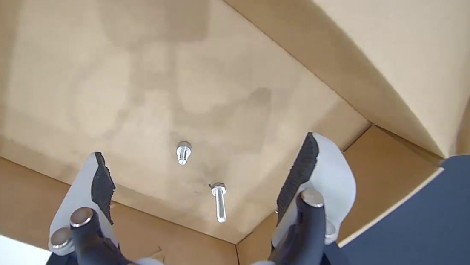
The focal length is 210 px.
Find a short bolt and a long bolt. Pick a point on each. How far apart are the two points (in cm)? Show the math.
Short bolt: at (184, 151), depth: about 17.7 cm
Long bolt: at (219, 202), depth: about 19.3 cm
Offset across the image: about 5.8 cm
Depth offset = 19.3 - 17.7 = 1.6 cm
Straight-line distance = sqrt(offset across the image^2 + depth offset^2) = sqrt(5.8^2 + 1.6^2) = 6.0 cm
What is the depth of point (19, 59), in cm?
13.9
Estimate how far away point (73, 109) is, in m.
0.16
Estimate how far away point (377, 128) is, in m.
0.17
